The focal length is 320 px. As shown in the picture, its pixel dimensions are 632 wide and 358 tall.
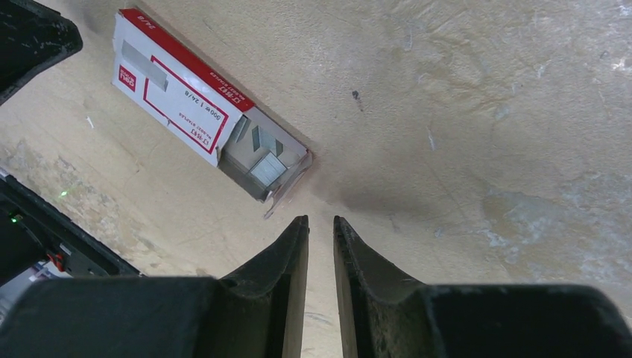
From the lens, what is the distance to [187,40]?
0.14 metres

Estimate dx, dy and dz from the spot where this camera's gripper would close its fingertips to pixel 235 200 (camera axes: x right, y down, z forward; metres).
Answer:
(-0.049, -0.016, 0.041)

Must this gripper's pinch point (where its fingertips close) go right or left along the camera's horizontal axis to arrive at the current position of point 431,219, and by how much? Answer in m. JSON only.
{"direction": "right", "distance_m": 0.051}

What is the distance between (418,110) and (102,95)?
0.18 metres

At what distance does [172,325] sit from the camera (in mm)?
31

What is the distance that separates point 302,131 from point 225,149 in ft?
0.15

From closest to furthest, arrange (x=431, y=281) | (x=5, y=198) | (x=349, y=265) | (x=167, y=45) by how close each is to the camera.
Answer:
(x=349, y=265)
(x=167, y=45)
(x=431, y=281)
(x=5, y=198)

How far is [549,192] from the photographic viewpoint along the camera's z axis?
117mm

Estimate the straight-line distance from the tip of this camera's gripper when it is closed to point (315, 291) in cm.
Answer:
7.1

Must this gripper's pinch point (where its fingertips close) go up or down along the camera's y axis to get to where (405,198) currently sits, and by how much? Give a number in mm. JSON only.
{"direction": "up", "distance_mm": 19}

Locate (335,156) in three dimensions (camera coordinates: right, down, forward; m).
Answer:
(0.006, -0.012, 0.146)

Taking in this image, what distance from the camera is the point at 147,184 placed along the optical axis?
216 millimetres

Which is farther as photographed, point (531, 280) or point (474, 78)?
point (531, 280)

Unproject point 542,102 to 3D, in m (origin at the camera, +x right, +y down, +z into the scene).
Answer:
(0.071, -0.026, 0.103)

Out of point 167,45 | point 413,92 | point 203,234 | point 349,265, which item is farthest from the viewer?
point 203,234

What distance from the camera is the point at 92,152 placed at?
0.22 meters

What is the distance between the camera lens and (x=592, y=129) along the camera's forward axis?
10.2 centimetres

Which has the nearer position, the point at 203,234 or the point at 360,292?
the point at 360,292

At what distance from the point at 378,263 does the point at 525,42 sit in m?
0.08

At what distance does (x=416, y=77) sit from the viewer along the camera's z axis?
0.11 metres

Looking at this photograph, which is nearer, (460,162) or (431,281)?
(460,162)

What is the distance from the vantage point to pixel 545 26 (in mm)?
93

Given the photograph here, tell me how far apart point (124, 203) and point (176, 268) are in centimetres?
6.6

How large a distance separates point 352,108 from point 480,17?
52 millimetres

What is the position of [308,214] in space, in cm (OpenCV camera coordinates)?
(-0.7, 1.6, 17.1)

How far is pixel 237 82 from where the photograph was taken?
14.5cm

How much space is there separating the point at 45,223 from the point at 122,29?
254 millimetres
